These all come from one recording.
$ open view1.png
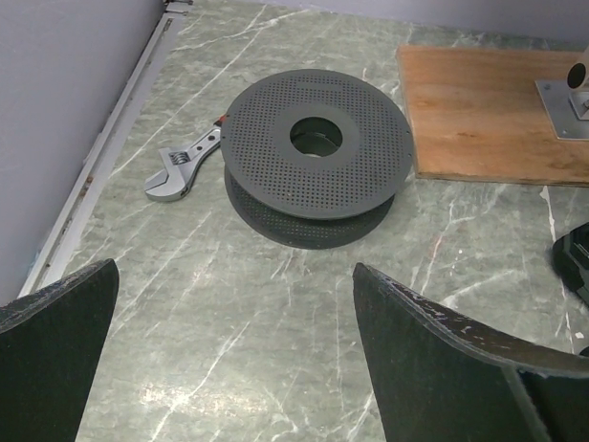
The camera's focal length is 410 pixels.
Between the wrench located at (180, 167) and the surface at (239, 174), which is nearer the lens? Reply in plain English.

Should be the surface at (239, 174).

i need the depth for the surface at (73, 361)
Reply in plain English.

Somewhere near 10.7 cm.

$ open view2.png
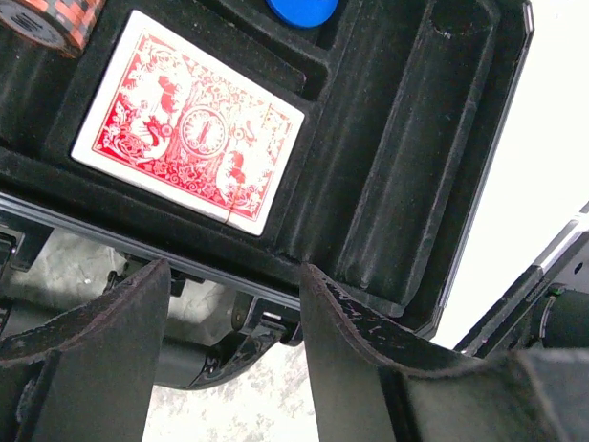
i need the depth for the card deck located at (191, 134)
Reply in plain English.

Maybe 17.5 cm.

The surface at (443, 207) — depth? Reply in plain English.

Roughly 25.3 cm from the viewpoint.

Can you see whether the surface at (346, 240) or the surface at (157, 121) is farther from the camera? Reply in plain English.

The surface at (346, 240) is the farther one.

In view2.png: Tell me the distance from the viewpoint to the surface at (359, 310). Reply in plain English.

Estimated at 10.1 cm.

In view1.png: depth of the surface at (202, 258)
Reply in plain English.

Estimated at 42.6 cm.

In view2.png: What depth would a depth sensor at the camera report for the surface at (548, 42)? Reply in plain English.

Approximately 36.7 cm.

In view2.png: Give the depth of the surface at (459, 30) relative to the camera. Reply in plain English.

The camera is 27.3 cm from the surface at (459, 30).

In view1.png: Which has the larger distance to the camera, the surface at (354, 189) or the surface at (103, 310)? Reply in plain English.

The surface at (354, 189), by depth.

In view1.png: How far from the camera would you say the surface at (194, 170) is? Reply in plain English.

The camera is 47.1 cm from the surface at (194, 170).

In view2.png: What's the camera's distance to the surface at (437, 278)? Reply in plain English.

Depth: 24.3 cm.

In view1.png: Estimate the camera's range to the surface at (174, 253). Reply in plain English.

That's 42.7 cm.

